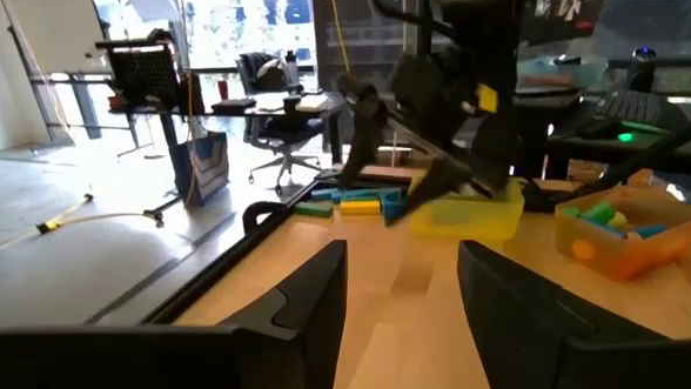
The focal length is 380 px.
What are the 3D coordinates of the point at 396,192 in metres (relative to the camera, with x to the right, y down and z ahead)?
(0.101, -0.005, 0.748)

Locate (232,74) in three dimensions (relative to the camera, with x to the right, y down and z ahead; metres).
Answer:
(-1.137, -1.204, 3.853)

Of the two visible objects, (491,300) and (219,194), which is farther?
(219,194)

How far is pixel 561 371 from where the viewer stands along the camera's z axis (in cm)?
5.8

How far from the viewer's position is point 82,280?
2133 millimetres

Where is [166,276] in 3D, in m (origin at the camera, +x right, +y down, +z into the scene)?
(-0.991, 0.456, 2.133)

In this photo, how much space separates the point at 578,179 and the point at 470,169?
800 millimetres

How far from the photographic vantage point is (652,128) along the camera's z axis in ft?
2.827

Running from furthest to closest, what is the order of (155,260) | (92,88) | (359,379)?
(92,88) → (155,260) → (359,379)

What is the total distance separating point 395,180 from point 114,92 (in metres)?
2.348

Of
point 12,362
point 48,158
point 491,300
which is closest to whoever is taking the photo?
point 12,362

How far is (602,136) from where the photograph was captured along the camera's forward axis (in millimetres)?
871

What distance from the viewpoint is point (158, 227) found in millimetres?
2678

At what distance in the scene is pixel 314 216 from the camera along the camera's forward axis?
72.2cm

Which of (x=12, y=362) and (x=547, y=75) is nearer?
(x=12, y=362)

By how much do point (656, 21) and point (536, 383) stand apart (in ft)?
12.153

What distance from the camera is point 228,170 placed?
3288mm

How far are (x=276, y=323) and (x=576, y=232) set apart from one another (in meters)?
0.583

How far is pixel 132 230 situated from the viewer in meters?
2.637

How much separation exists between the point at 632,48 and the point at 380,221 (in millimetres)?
3221

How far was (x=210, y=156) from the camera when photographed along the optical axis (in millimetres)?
3070

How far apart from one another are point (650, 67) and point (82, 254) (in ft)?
11.423

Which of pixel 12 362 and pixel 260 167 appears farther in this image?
pixel 260 167
